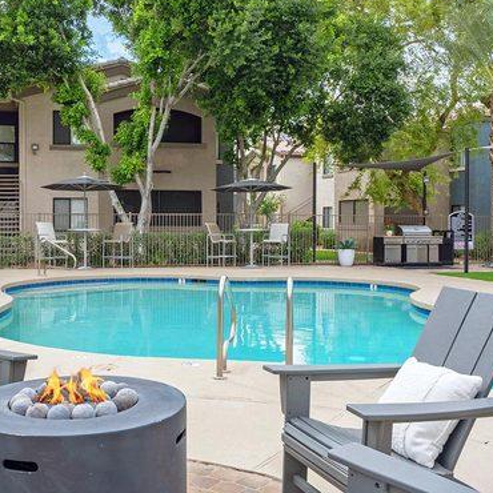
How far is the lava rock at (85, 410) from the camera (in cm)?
247.5
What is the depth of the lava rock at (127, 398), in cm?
265.6
